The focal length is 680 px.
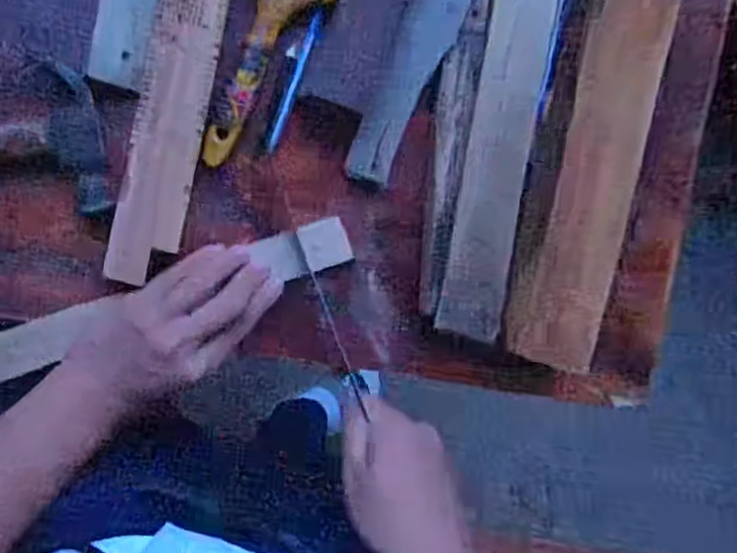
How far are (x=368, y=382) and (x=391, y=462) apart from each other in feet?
0.179

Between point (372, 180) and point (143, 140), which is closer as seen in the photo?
point (143, 140)

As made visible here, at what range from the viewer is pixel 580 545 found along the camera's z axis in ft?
1.495

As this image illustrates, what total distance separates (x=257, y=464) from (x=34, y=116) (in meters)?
0.276

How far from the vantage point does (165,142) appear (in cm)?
42.2

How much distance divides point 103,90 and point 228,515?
0.948ft

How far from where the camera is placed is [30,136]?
41.7cm

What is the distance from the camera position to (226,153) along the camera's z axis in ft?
1.515

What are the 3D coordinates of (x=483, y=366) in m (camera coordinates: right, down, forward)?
(0.075, 0.061, 0.505)

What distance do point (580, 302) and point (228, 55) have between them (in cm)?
29.3

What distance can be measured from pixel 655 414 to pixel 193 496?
0.927 feet

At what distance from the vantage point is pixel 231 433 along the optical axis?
0.449m

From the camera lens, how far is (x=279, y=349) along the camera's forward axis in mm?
474

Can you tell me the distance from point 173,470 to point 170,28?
0.283 metres

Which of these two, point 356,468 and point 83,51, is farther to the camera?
point 356,468

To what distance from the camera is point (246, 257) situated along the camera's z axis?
471 mm

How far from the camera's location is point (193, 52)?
0.422 meters

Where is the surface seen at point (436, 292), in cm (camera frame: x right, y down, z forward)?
(4.5, 1.1, 50.2)

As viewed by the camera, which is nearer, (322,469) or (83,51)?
(83,51)

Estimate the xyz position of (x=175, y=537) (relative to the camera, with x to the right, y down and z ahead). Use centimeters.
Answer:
(-10.0, 13.6, 35.1)

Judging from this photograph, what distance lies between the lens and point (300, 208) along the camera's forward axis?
482 millimetres
